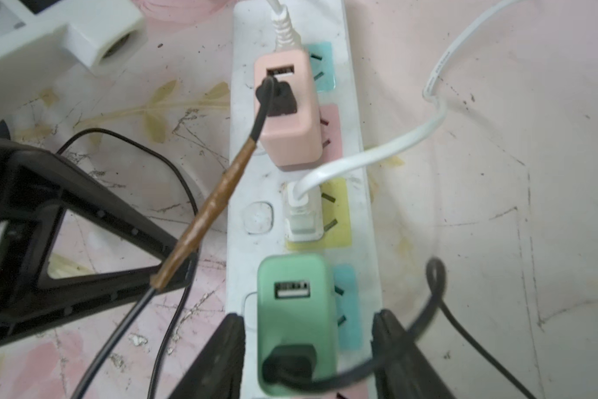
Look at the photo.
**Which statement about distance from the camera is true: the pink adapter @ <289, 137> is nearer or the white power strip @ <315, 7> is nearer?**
the pink adapter is nearer

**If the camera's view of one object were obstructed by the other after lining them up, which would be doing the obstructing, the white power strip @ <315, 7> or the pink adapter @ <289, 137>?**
the pink adapter

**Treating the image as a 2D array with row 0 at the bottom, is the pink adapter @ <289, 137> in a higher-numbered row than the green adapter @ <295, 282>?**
yes

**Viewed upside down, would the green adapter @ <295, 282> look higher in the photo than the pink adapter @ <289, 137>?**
yes

